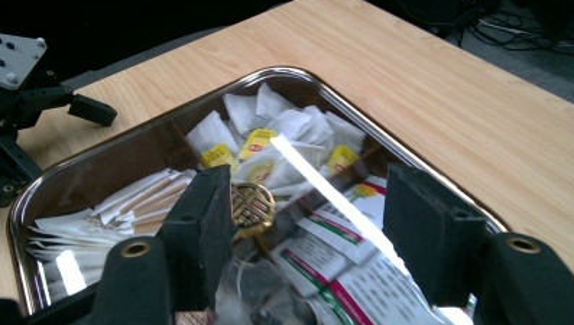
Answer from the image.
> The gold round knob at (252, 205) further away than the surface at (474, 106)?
no
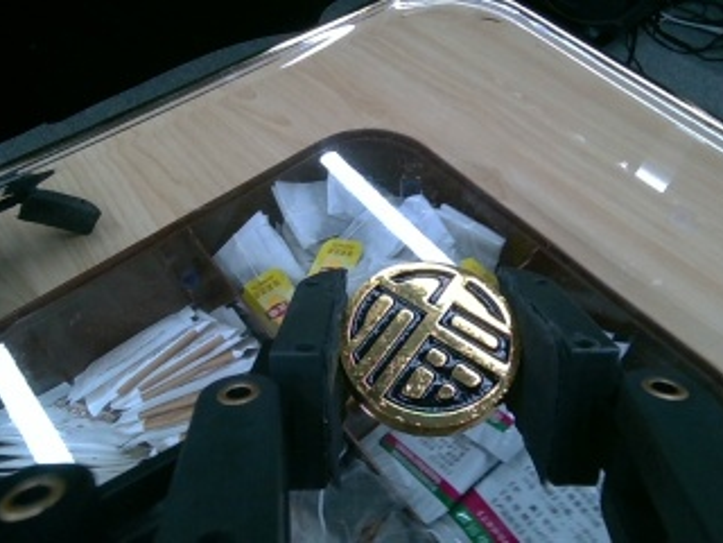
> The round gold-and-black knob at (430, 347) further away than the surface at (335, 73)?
no
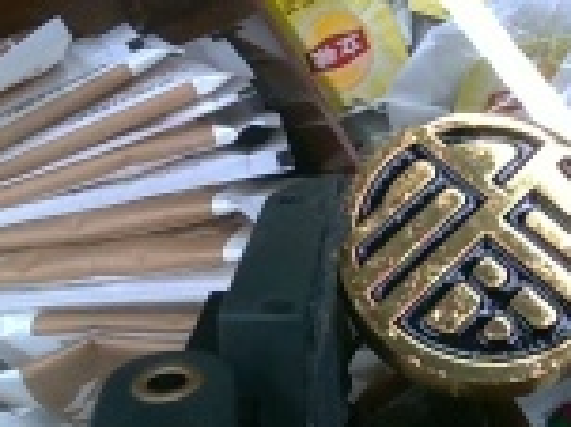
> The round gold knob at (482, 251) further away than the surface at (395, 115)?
no
